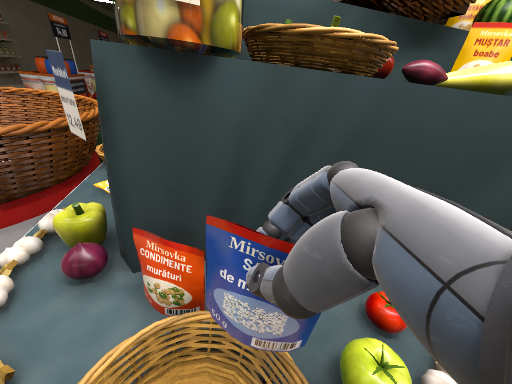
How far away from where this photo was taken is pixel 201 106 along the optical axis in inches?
9.23

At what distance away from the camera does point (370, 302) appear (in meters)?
0.27

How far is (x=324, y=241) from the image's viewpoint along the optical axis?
2.82 inches

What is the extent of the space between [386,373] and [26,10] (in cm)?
1107.7

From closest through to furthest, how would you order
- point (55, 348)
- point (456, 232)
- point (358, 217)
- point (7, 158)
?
point (456, 232), point (358, 217), point (55, 348), point (7, 158)

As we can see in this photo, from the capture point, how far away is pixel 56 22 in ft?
11.19

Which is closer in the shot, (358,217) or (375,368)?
(358,217)

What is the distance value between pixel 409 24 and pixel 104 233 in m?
0.75

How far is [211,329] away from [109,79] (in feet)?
0.88

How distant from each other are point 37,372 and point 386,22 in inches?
30.83

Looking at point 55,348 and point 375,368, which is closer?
point 375,368

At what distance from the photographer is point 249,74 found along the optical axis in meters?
0.23

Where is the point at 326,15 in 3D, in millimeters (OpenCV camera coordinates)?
(147, -367, 444)

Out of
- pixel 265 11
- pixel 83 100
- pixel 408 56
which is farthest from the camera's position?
pixel 83 100

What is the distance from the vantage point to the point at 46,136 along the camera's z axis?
49.0cm

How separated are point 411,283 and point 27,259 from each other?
1.420 feet

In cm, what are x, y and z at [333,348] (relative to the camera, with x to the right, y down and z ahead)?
(8.9, 17.9, 24.4)

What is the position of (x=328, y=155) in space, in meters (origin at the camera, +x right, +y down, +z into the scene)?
(0.100, -0.050, 0.293)

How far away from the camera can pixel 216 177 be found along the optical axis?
0.27 m

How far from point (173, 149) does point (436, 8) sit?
0.68 m

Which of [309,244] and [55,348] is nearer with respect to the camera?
[309,244]

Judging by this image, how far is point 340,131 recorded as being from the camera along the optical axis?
0.28 metres

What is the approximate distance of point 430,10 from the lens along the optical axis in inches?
19.91
